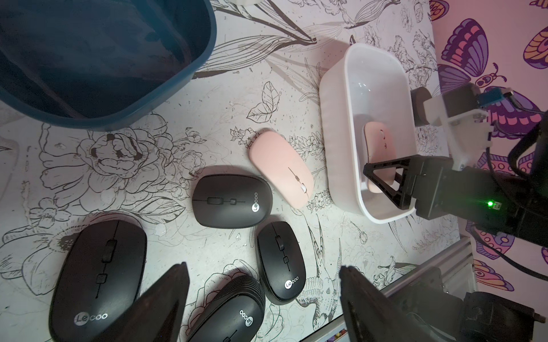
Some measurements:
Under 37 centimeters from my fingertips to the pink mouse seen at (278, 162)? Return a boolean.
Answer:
true
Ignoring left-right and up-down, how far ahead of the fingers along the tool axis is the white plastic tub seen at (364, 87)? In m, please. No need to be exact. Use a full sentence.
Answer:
Looking down the gripper's axis, the fingertips are behind the white plastic tub seen at (364, 87) by 0.32 meters.
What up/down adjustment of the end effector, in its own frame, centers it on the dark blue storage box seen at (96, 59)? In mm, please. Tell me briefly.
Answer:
It's 92 millimeters up.
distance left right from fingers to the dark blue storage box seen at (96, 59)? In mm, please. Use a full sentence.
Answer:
The TCP must translate sideways to align with the dark blue storage box seen at (96, 59), by 165 millimeters to the left.
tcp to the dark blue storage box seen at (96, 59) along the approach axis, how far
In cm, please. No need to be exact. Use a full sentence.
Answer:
In the gripper's forward direction, the gap from the tips to the dark blue storage box seen at (96, 59) measures 15 centimeters.
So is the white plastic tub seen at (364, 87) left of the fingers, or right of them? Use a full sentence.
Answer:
Measured against the claw, the white plastic tub seen at (364, 87) lies right.
